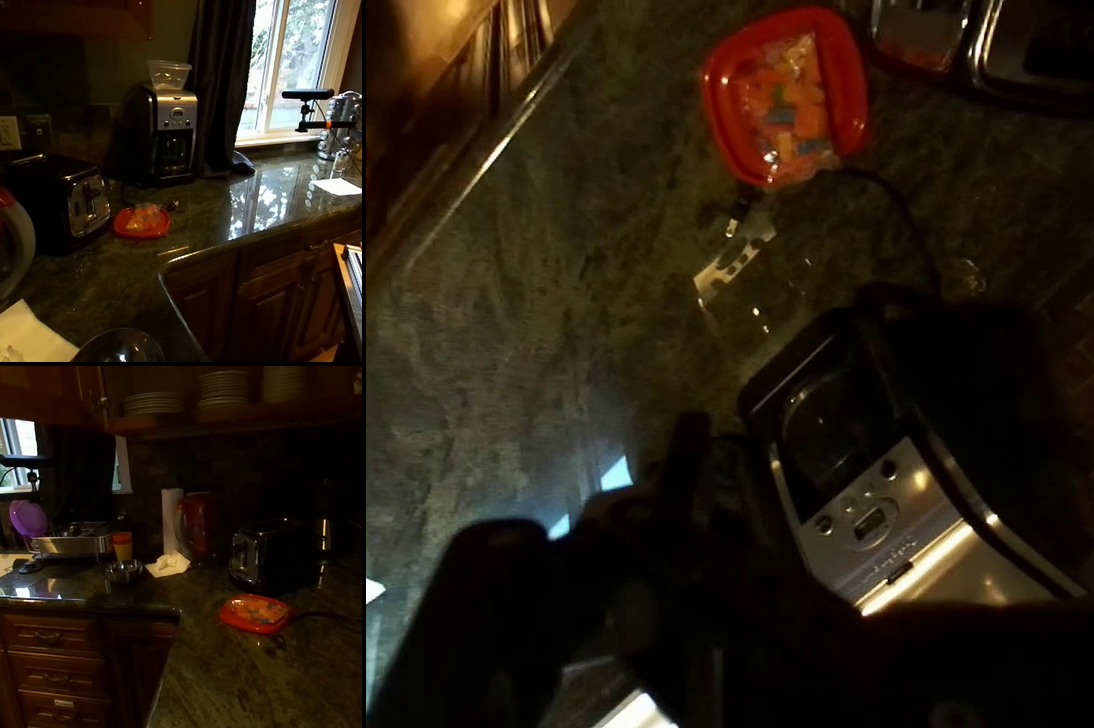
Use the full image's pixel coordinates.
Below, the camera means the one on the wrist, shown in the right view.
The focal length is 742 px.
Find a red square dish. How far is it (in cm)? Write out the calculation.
Location: (720, 112)
Endpoints: (710, 128), (863, 66)
Apparent size = sqrt((863 - 710)^2 + (128 - 66)^2) = 165 px
True size: about 16.2 cm
Distance from the camera = focal length * true size / apparent size = 742 * 16.2 / 165 = 72.9 cm
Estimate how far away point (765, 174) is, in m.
0.77
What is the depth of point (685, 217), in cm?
79.3
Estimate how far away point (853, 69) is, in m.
0.73
